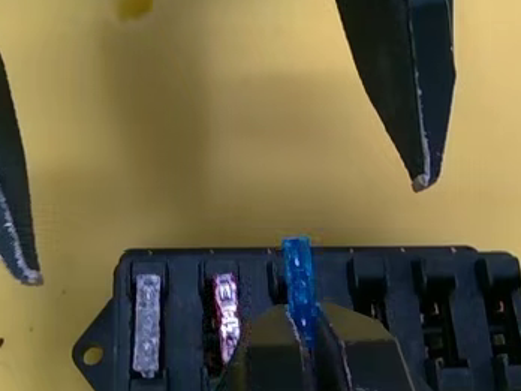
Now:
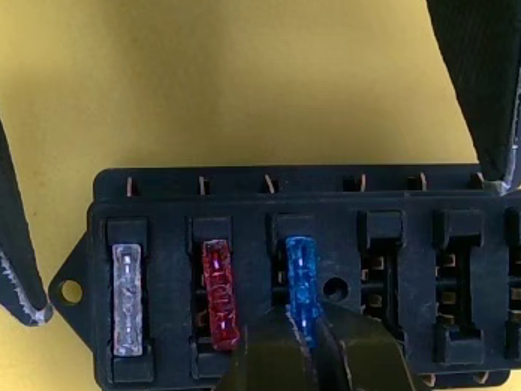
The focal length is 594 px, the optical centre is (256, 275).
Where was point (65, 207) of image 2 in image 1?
[91, 289]
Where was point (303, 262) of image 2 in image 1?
moved
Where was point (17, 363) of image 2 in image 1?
out of view
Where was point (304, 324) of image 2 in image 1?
on the gripper
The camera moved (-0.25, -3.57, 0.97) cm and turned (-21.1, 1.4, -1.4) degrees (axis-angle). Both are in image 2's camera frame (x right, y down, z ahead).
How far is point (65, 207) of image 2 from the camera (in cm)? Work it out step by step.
In image 1: (91, 289)
Lens distortion: small
With the camera's turn undone = (91, 289) rotated by (21.1, -1.4, 1.4) degrees = (67, 56)
Disparity in y = 56 - 207 = -151 px
Pixels from centre = 56 - 275 = -219 px
Depth = (focal length * move down - pixels from centre * move ahead) / disparity = (594 * (-3.57) - (-219) * 0.97) / (-151) = (-2120.58 - (-212.43)) / (-151) = -1908.15 / (-151) = 12.6 cm
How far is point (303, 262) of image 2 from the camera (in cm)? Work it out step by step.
In image 1: it moved, so can't triangulate
Depth ~ 10.8 cm
